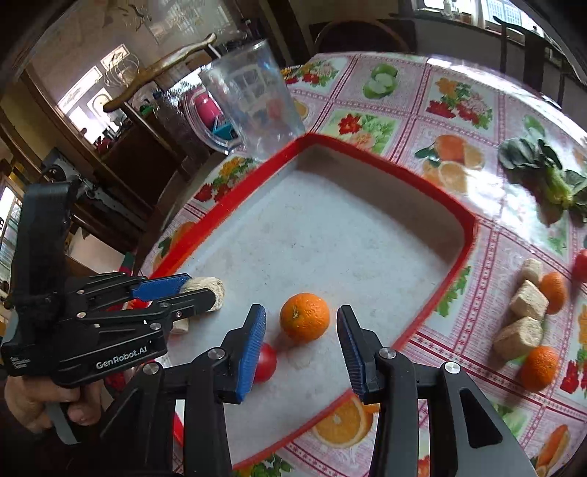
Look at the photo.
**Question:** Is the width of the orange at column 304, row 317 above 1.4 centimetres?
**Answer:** yes

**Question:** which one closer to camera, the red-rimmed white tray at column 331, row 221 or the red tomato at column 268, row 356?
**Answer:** the red tomato

